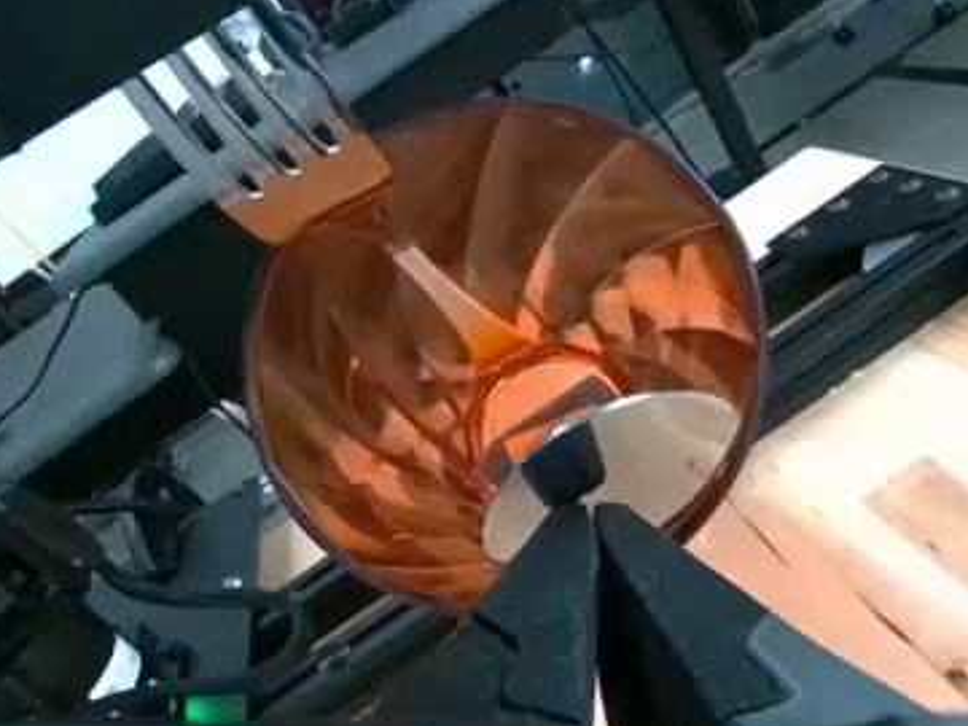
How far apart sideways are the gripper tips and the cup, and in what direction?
left 14 mm
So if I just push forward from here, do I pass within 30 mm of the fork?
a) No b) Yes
a) No
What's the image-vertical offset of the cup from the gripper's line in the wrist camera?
up 8 mm
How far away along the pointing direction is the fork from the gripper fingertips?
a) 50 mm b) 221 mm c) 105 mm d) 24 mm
a) 50 mm
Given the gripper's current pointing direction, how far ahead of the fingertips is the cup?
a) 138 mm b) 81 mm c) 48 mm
c) 48 mm
